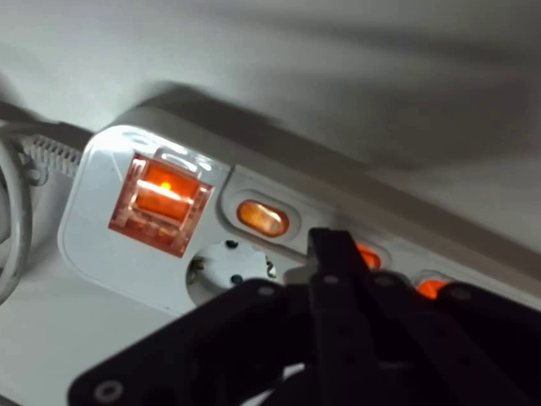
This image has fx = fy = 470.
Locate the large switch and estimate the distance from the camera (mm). column 162, row 203, 185 millimetres
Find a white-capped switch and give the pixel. I can't tell, because I don't see any white-capped switch.
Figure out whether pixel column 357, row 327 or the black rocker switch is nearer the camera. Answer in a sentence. I'd need a view that shows the black rocker switch, and this one doesn't.
